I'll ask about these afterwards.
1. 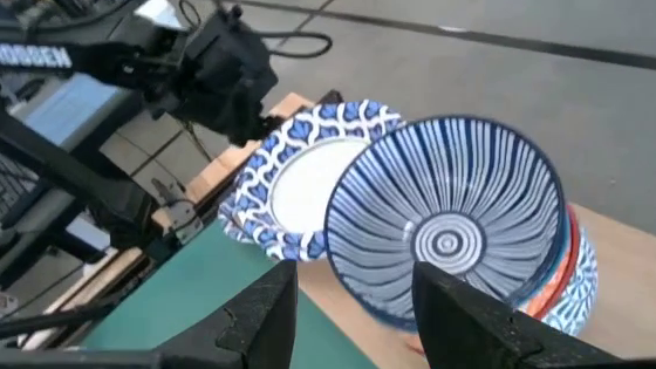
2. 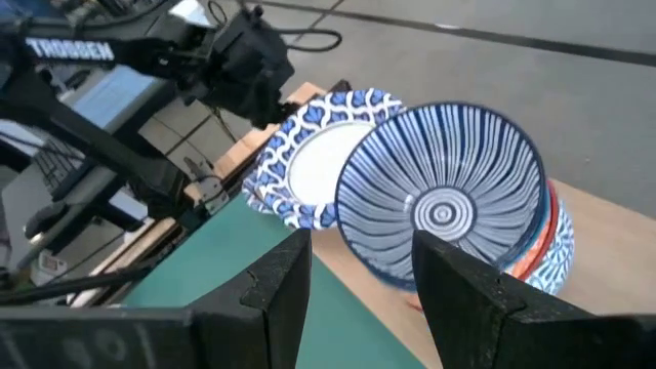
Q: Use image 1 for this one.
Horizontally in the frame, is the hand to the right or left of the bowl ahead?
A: Left
